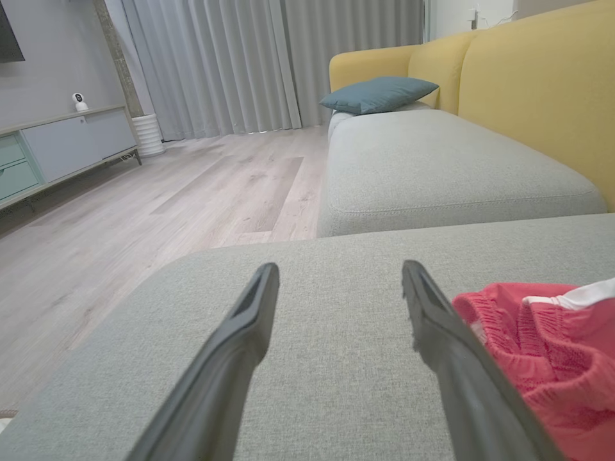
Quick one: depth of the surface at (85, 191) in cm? 236cm
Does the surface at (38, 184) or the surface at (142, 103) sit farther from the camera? the surface at (142, 103)
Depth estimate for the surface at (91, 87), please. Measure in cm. 285cm
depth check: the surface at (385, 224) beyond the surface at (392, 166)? no
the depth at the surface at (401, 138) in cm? 91cm
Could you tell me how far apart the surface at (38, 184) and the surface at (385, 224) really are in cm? 225cm
